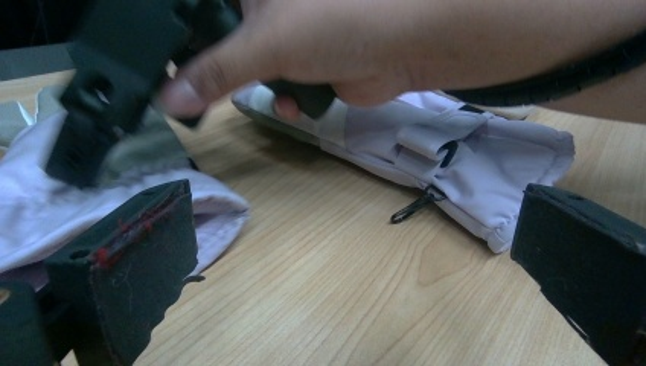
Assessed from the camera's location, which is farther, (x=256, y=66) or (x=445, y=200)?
(x=445, y=200)

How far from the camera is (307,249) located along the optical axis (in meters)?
0.177

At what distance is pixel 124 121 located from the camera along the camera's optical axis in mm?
143

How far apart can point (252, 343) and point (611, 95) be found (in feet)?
0.655

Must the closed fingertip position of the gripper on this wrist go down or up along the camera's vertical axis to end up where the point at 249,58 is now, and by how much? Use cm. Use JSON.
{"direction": "up", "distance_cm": 6.2}

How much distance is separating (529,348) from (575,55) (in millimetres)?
127

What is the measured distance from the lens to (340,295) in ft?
0.504

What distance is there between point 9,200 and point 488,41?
23.0cm

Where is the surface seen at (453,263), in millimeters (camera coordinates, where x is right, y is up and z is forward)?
(68, -42, 172)

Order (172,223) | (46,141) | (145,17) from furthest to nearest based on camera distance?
(46,141) > (145,17) > (172,223)

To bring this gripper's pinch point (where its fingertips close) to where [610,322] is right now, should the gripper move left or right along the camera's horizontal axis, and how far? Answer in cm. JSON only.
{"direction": "right", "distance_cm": 4.5}

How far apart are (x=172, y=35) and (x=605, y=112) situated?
0.210 meters

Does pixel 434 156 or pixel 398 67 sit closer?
pixel 398 67

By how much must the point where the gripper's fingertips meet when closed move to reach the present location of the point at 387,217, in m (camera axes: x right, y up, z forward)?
(0.029, -0.013, 0.086)

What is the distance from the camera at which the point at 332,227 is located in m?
0.190

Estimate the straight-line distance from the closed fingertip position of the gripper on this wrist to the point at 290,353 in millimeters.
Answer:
66

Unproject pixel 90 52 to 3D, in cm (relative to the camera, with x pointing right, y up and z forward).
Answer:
(-9.4, 5.3, 13.2)

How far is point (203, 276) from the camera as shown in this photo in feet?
0.524

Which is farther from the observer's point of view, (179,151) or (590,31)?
(179,151)

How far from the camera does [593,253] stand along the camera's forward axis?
2.57 inches

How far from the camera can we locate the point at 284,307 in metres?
0.148

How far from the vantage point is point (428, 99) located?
247 mm

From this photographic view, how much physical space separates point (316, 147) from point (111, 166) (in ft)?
0.464

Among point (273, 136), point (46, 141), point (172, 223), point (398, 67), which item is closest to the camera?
point (172, 223)

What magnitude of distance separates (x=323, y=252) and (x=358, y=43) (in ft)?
0.339

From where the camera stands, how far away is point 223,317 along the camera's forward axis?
0.142 metres

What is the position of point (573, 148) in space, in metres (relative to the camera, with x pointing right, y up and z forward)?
(0.149, 0.021, 0.195)
